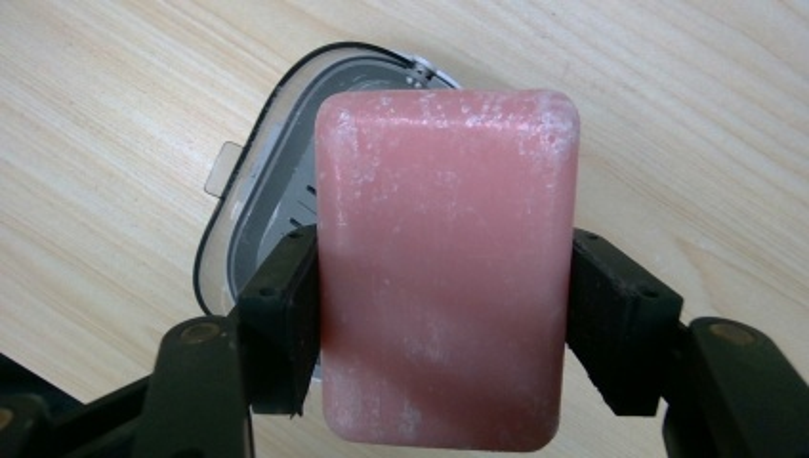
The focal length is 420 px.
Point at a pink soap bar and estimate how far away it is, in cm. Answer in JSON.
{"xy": [447, 163], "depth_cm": 7.6}
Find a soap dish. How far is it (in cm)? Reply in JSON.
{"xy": [262, 172], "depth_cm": 17.0}
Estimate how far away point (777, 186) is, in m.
0.184
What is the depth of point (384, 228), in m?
0.080
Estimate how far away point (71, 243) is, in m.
0.227
